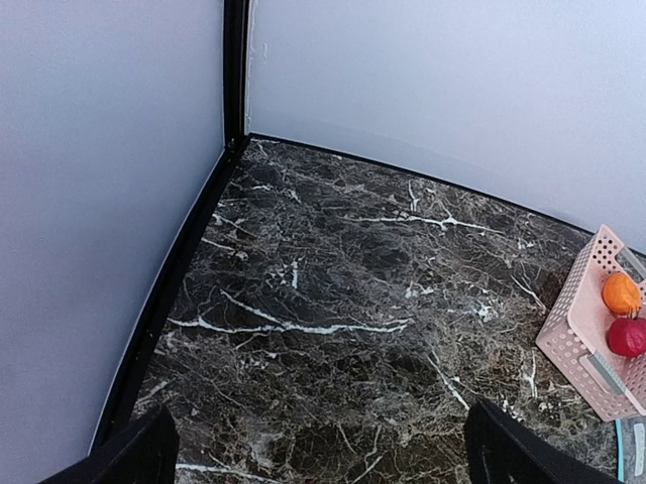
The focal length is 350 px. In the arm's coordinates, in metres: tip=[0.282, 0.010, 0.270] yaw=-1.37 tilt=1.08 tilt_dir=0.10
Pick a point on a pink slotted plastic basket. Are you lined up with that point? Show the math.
Pink slotted plastic basket: pixel (604, 370)
Where the gripper would land if lowered vertically: (277, 456)
Gap right in the picture ≈ 0.395 m
Gap up in the picture ≈ 0.044 m
Picture right, in the arm's axes = (cos(yaw), sin(yaw)) = (cos(-1.37), sin(-1.37)) = (0.199, -0.980)
Picture up, in the arm's axes = (-sin(yaw), cos(yaw)) = (0.980, 0.199)
Move = gap right × picture right + gap up × picture up = 0.395 × (0.199, -0.980) + 0.044 × (0.980, 0.199) = (0.122, -0.378) m
Goal = tip + move = (0.282, 0.010) + (0.122, -0.378) = (0.404, -0.368) m
Distance to move = √(0.122² + (-0.378)²) = 0.397 m
Lined up (within 0.02 m)? 0.397 ≥ 0.02, so no
